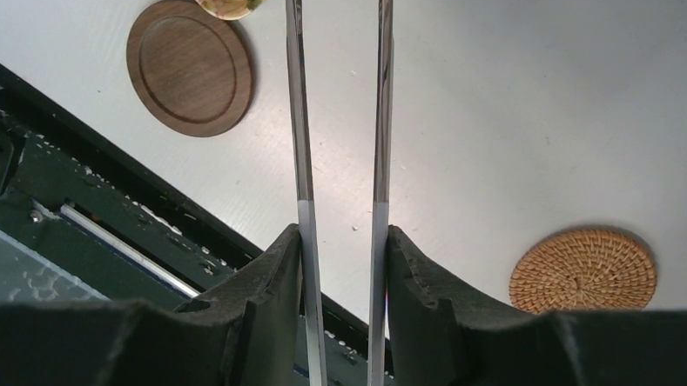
From the end effector fingertips to the woven coaster at (589, 270) it is 22 cm.
The left/right displacement of the wooden coaster at (185, 53) relative to the tool tip is 11 cm left.
Along the gripper's pointing direction, the wooden coaster at (185, 53) lies ahead of the fingertips by 14 cm.
